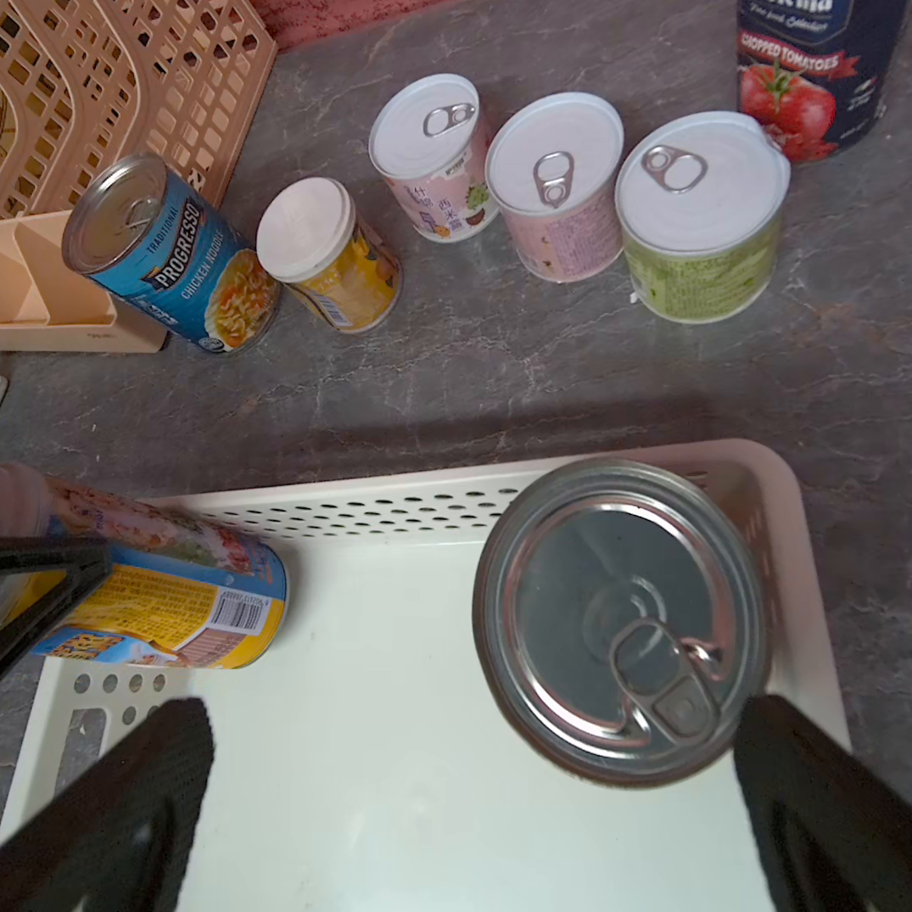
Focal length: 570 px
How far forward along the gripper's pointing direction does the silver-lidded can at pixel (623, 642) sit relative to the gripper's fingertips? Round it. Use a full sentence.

The approach depth from the fingertips to the silver-lidded can at pixel (623, 642) is about 2 inches.

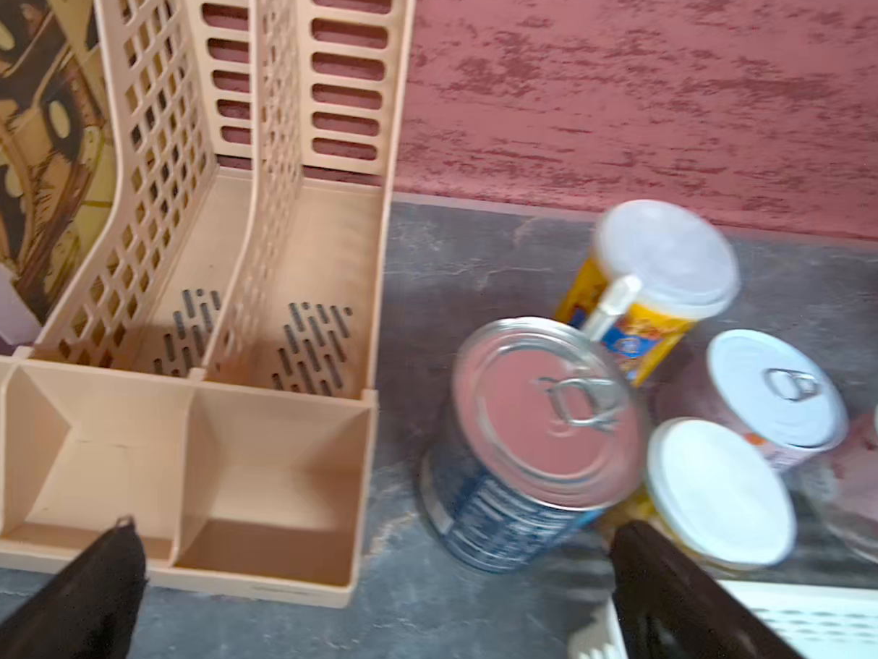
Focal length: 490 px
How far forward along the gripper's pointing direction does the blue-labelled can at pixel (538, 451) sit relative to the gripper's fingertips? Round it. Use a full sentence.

The approach depth from the fingertips to the blue-labelled can at pixel (538, 451) is about 3 inches.

